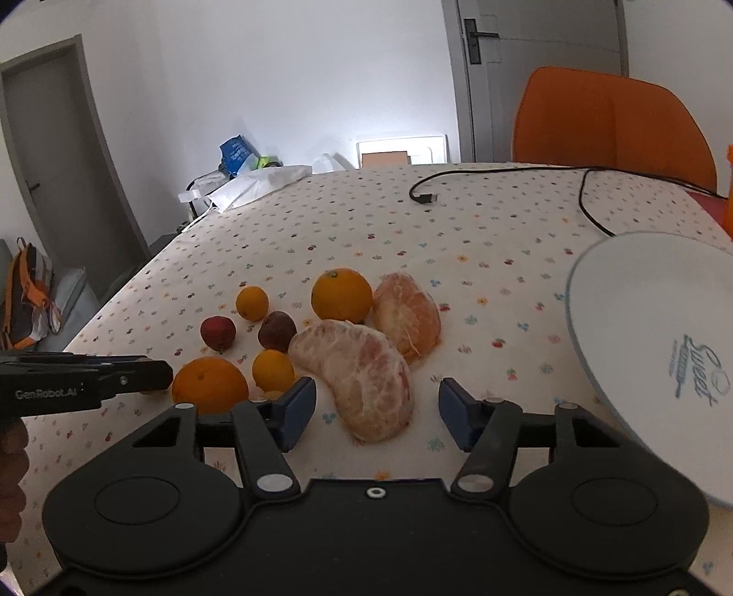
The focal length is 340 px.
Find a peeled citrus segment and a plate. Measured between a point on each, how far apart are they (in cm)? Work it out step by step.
Peeled citrus segment: at (365, 373), depth ≈ 16.7 cm
Plate: at (650, 299), depth ≈ 16.9 cm
Offset across the image ≈ 18.7 cm
Depth offset = 16.9 − 16.7 = 0.2 cm
Distance = √(offset across the image² + depth offset²) = √(18.7² + 0.2²) = 18.7 cm
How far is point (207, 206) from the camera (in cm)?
191.6
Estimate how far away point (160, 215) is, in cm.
224.8
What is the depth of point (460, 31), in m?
1.140
